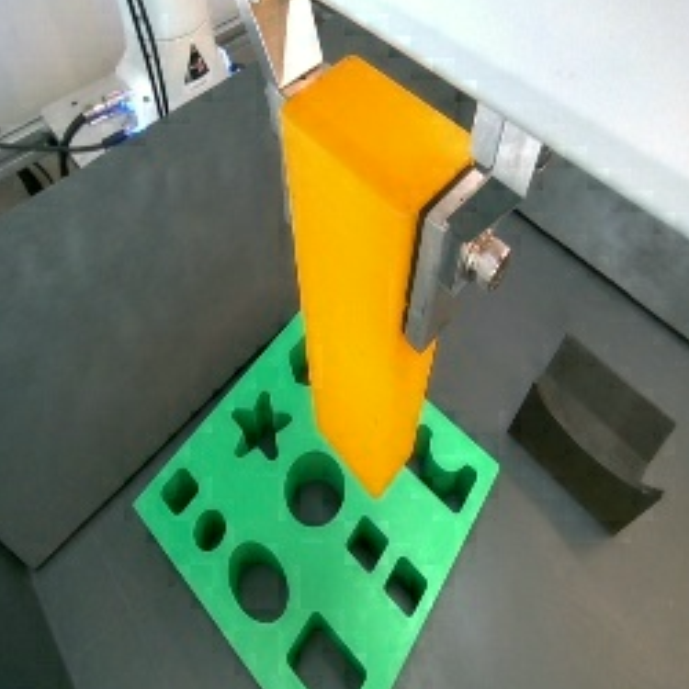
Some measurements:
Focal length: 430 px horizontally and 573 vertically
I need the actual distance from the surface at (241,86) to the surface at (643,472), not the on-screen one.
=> Approximately 486 mm
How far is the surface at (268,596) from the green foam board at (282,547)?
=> Approximately 53 mm
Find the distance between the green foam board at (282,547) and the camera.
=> Approximately 355 mm
